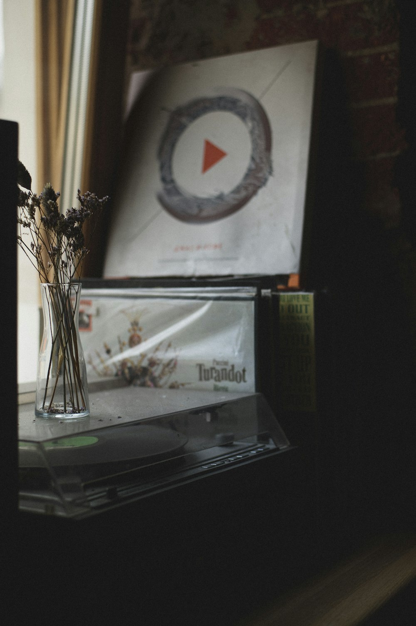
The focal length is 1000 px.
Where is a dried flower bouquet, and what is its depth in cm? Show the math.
Location: (57, 291)
Opposite edges: (49, 184), (64, 415)
Span in pixels = √((64 − 49)² + (415 − 184)²) = 231 px
Actual span ≈ 28.1 cm
Depth = focal length × actual span ÷ span in pixels = 1000 × 28.1 ÷ 231 = 121.6 cm
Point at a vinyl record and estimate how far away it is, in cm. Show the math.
Location: (109, 445)
Opposite edges: (21, 455), (187, 438)
Span in pixels = √((187 − 21)² + (455 − 438)²) = 167 px
Actual span ≈ 18.6 cm
Depth = focal length × actual span ÷ span in pixels = 1000 × 18.6 ÷ 167 = 111.4 cm
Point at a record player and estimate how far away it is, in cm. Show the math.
Location: (139, 446)
Opposite edges: (21, 471), (276, 420)
Span in pixels = √((276 − 21)² + (471 − 420)²) = 260 px
Actual span ≈ 29.9 cm
Depth = focal length × actual span ÷ span in pixels = 1000 × 29.9 ÷ 260 = 115.0 cm
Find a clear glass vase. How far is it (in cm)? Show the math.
Location: (60, 355)
Opposite edges: (59, 283), (62, 417)
Span in pixels = √((62 − 59)² + (417 − 283)²) = 134 px
Actual span ≈ 16.3 cm
Depth = focal length × actual span ÷ span in pixels = 1000 × 16.3 ÷ 134 = 121.6 cm
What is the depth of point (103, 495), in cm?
107.0
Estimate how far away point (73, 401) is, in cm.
120.8
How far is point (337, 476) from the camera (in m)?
1.378
